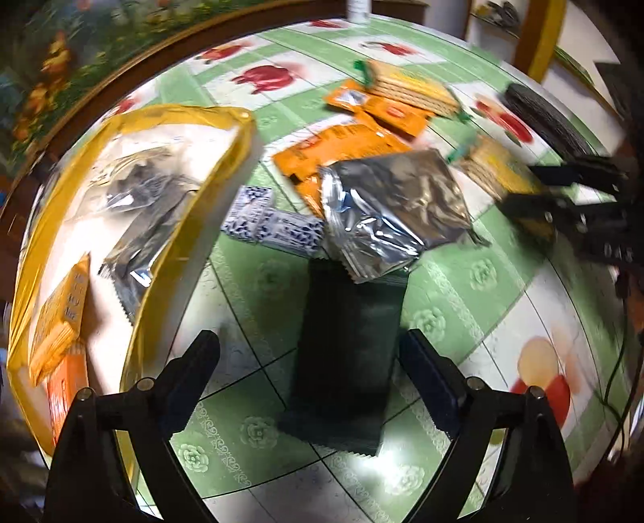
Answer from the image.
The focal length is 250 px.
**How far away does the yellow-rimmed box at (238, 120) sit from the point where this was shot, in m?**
Approximately 0.143 m

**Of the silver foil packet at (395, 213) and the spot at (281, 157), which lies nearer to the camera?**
The silver foil packet at (395, 213)

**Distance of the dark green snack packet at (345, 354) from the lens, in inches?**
Approximately 4.4 in

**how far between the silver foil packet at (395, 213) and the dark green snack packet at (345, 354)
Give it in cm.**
Approximately 7.1 cm

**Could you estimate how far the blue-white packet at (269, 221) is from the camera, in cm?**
Approximately 13.1 cm

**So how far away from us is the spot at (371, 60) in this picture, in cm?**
Approximately 16.1 cm

